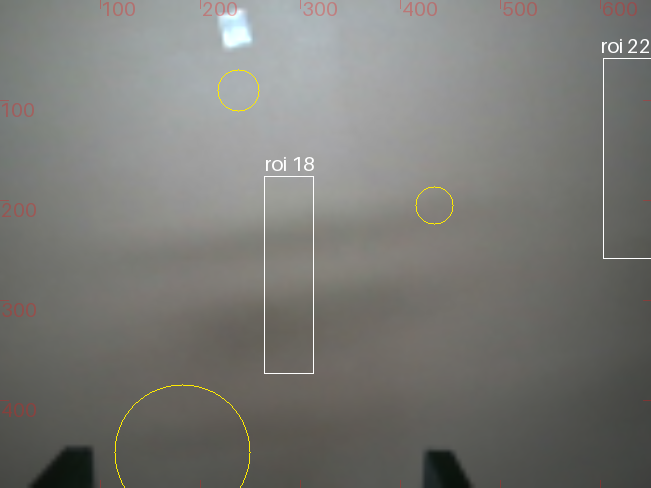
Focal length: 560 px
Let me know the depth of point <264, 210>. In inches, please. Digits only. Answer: 21.1
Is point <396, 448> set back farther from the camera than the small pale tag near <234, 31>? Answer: yes
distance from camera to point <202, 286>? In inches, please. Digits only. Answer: 21.6
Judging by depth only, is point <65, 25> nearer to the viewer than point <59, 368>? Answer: yes
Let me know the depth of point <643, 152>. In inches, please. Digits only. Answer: 21.5
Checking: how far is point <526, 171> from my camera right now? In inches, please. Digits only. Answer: 21.4
